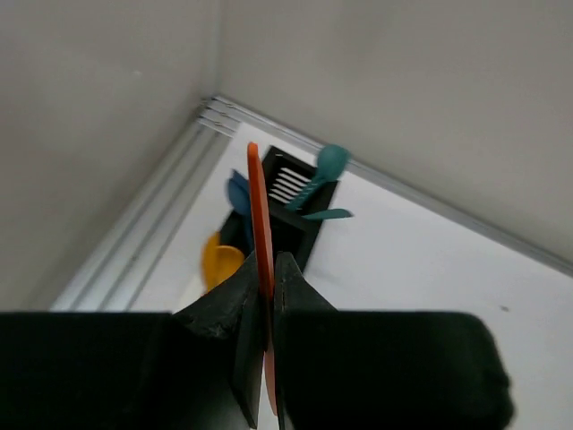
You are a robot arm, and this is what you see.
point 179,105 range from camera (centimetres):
58.6
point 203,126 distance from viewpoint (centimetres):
64.8
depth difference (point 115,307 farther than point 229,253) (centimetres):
10.3
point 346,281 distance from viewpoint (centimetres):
55.5
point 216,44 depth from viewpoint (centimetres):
61.7
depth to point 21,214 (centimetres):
31.9
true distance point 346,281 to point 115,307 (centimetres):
33.1
